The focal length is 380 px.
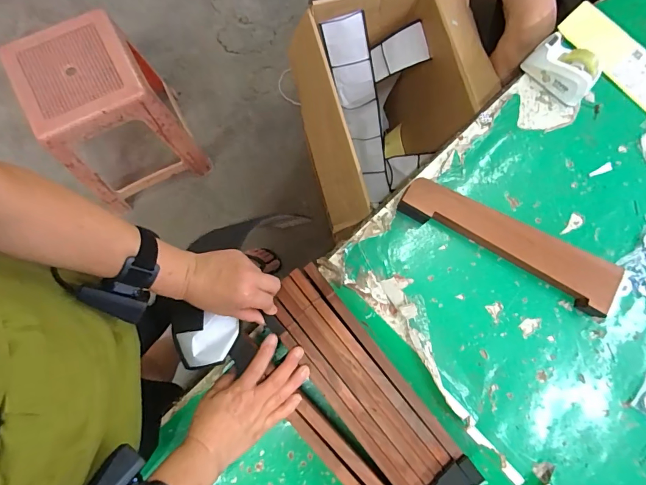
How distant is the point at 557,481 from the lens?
542 mm

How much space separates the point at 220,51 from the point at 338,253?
113.2cm

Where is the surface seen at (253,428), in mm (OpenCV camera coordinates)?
(-89, 237, 487)

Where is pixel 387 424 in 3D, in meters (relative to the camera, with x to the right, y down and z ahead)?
(0.084, 0.238, 0.500)

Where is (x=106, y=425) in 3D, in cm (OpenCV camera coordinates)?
(-23.4, 19.7, 41.3)

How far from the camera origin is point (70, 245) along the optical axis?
0.358 meters

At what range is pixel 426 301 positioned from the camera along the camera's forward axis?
58.7 centimetres

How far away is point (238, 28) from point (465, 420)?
144.7cm

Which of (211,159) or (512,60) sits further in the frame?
(211,159)

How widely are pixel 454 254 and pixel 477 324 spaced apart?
4.38 inches

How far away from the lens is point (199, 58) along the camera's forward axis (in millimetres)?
1382

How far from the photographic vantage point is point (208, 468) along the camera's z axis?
433 mm

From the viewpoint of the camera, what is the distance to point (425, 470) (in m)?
0.483

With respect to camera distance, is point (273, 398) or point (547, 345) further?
point (547, 345)

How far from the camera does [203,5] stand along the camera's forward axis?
1447mm

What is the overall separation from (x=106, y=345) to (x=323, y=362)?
0.868 ft

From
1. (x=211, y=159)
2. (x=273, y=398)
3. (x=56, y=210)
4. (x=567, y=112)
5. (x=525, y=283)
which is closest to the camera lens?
(x=56, y=210)

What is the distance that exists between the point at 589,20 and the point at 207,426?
0.915m

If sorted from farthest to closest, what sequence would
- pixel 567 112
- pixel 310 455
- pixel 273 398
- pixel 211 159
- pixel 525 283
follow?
pixel 211 159
pixel 567 112
pixel 525 283
pixel 310 455
pixel 273 398

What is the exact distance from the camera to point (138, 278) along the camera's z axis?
41.3 centimetres

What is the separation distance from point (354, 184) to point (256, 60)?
2.899ft

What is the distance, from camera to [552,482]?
540mm

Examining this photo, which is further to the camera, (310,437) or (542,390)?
(542,390)
